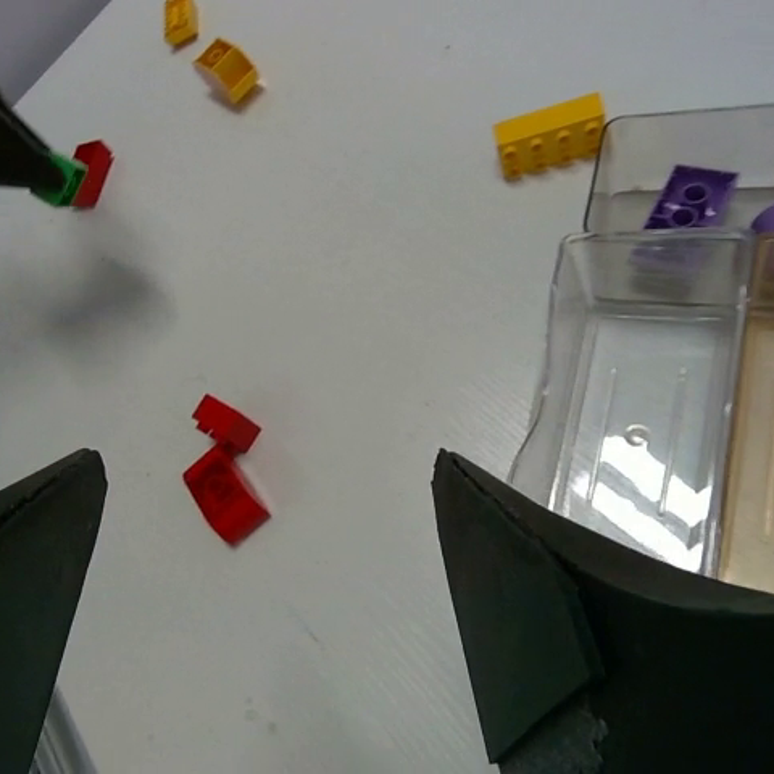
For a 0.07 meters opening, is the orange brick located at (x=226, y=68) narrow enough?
yes
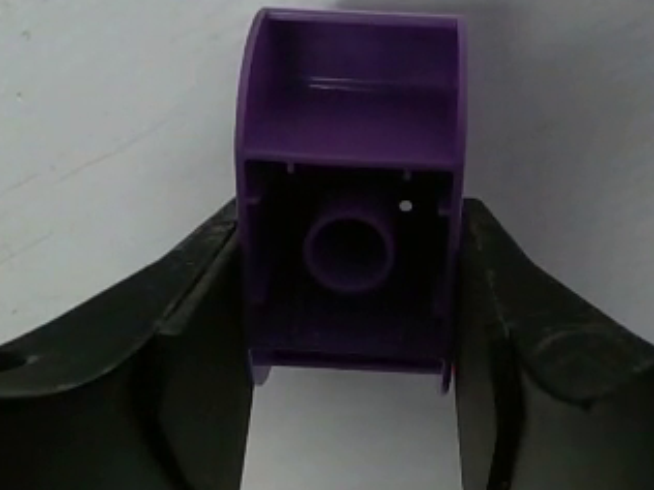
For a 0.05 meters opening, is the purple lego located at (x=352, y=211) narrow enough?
yes
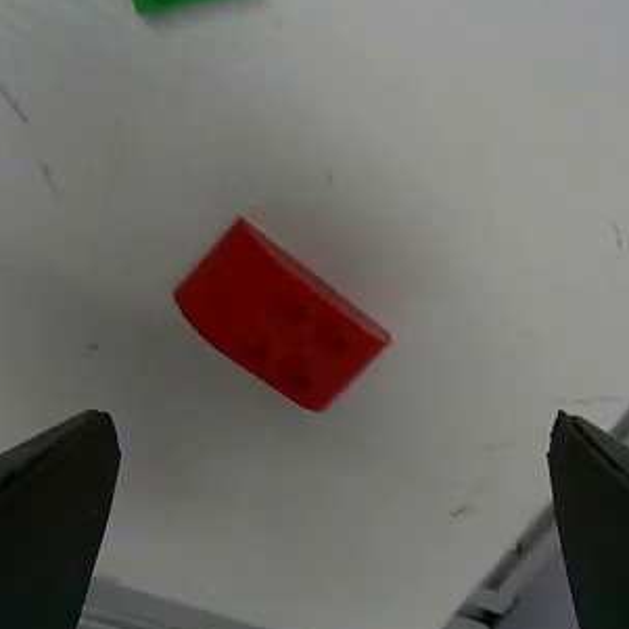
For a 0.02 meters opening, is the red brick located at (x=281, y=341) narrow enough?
no
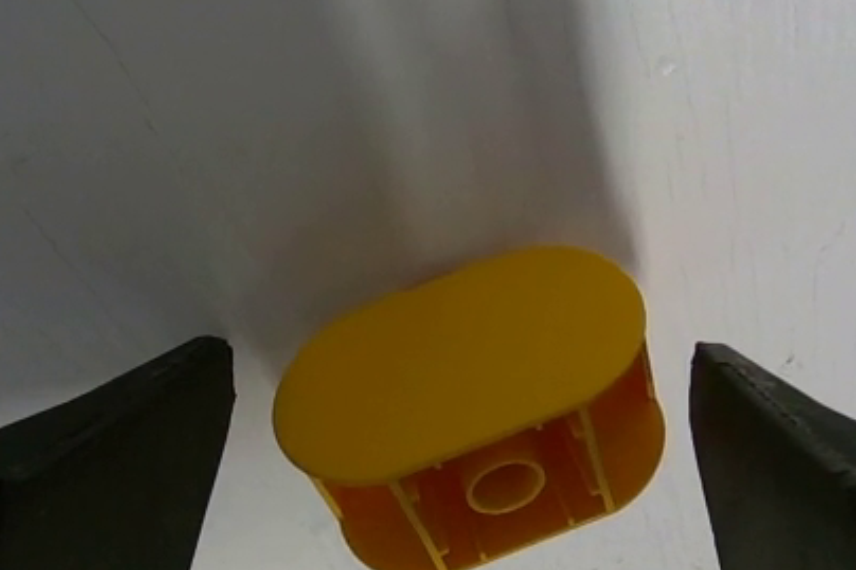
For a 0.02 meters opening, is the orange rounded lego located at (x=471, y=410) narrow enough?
no
